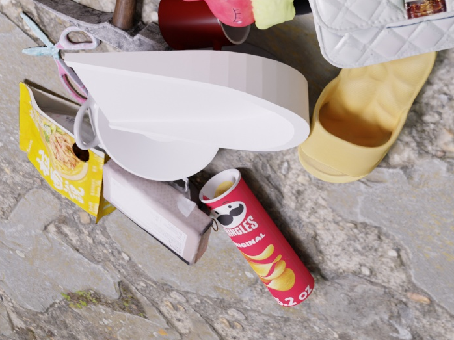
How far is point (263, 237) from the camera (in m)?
0.854
